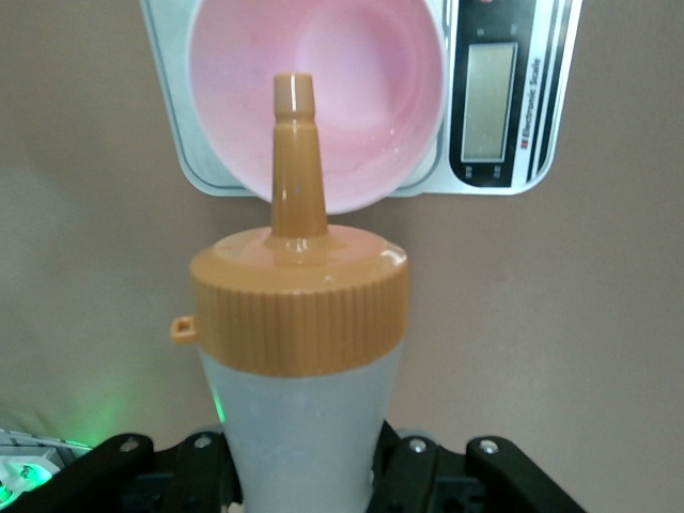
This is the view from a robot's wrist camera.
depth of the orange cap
7.8 cm
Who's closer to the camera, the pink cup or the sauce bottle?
The sauce bottle
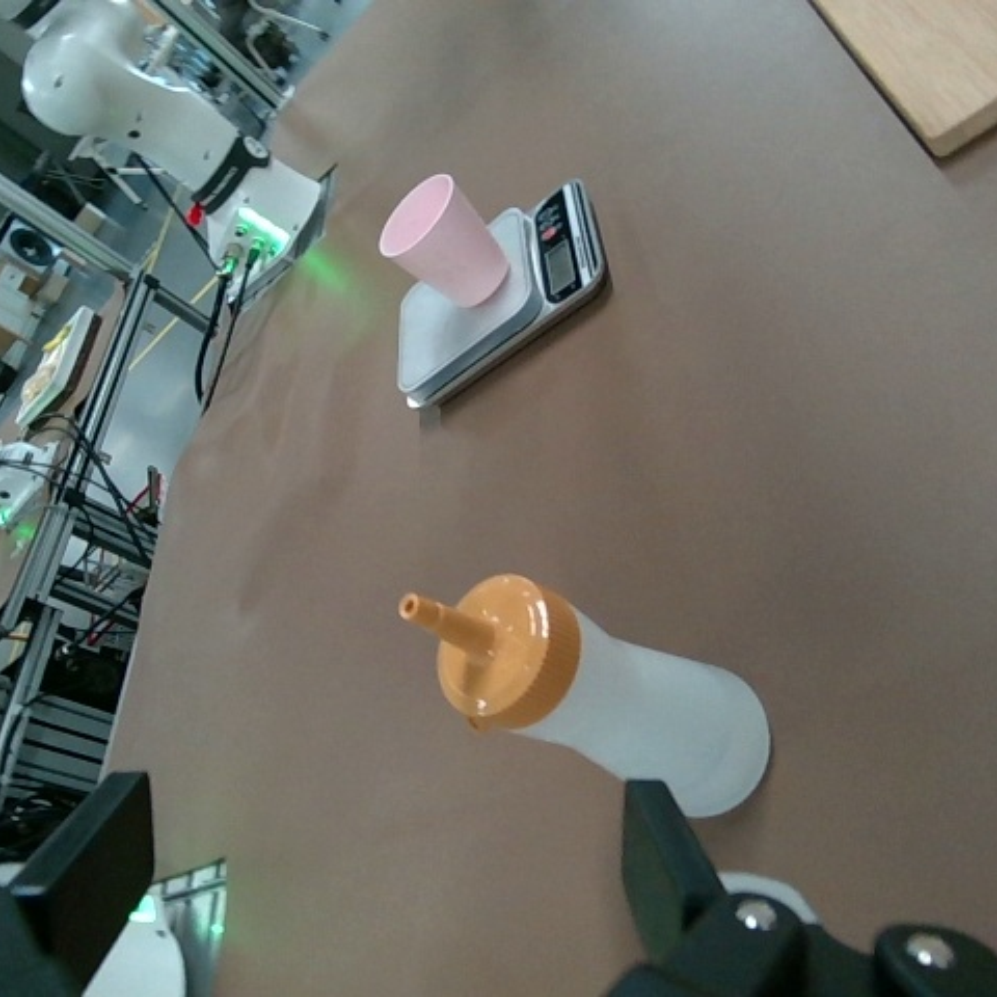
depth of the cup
59.3 cm
